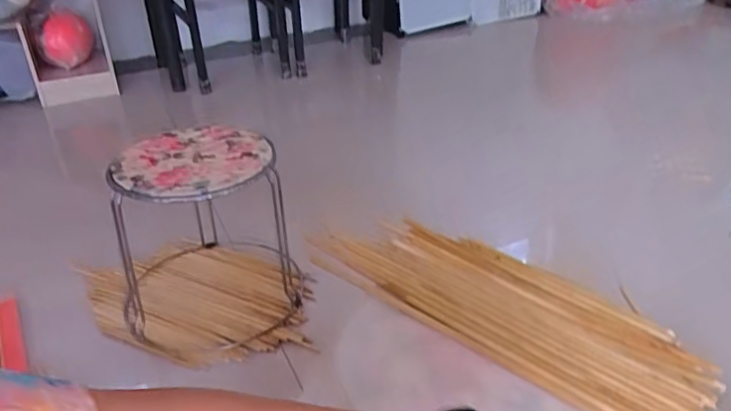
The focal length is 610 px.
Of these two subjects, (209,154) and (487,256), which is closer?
(487,256)

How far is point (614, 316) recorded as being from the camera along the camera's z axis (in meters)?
0.69

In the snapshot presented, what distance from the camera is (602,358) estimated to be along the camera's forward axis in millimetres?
632

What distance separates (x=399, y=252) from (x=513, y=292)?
16.7cm

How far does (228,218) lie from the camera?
4.547 feet

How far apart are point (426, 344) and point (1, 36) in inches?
79.08

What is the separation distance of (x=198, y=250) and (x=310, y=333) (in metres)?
0.41

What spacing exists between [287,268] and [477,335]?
0.77 m

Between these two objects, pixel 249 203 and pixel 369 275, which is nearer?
pixel 369 275

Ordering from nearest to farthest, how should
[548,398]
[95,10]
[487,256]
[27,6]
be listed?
[548,398]
[487,256]
[27,6]
[95,10]

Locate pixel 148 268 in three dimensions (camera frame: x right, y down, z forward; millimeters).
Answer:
(-485, 141, 1359)

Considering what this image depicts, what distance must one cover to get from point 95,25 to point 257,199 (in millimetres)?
1400

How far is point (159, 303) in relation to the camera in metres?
1.23

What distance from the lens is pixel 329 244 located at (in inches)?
32.84

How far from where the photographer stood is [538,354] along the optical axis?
640 millimetres

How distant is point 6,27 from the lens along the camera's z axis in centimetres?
203.1

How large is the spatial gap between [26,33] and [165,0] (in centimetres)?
53.6

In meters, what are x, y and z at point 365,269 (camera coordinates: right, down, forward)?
(-0.001, 0.084, 0.800)

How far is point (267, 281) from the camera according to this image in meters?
1.30

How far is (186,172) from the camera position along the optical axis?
103.6 centimetres

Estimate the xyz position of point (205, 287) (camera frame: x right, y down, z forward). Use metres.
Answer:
(-0.342, 0.175, 1.298)

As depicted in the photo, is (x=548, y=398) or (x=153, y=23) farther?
(x=153, y=23)

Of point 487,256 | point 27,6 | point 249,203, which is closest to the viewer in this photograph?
point 487,256
